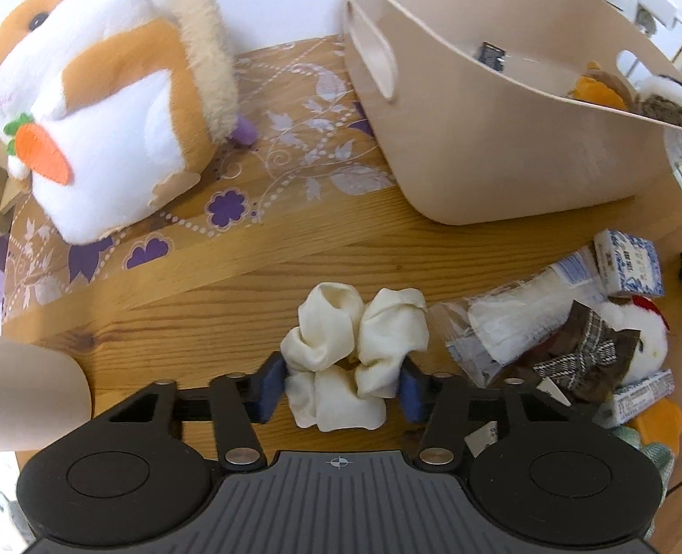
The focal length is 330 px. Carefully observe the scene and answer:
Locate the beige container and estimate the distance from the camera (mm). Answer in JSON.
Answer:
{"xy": [472, 138], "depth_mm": 110}

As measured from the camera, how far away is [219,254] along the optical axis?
0.592ft

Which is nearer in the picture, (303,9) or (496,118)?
(496,118)

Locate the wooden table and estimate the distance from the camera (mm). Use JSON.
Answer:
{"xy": [208, 292], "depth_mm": 173}

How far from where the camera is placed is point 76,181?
11.3cm

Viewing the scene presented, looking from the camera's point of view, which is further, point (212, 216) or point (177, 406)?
point (212, 216)

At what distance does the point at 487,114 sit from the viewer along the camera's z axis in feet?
0.317

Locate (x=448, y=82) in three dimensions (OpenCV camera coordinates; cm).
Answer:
(3.8, -6.9, 9.7)

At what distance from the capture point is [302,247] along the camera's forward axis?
181mm

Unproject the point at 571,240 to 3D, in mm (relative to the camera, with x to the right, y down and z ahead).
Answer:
(156, -26, 182)

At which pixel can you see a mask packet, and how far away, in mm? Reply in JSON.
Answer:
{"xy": [513, 328], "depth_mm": 153}

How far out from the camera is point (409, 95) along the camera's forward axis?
127mm

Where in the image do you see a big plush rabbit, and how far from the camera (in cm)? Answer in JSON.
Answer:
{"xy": [101, 125], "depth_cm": 10.4}

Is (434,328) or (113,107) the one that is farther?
(434,328)

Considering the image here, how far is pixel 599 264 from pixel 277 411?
8.46 inches

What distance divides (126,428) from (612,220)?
0.302 metres

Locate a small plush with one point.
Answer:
(653, 343)

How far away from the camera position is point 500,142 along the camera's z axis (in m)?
0.108

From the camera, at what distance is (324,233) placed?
183 millimetres

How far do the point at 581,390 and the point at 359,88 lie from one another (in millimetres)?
223

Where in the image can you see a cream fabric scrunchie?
(354,345)

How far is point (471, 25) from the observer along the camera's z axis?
0.731 ft

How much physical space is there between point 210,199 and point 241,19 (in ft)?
0.633
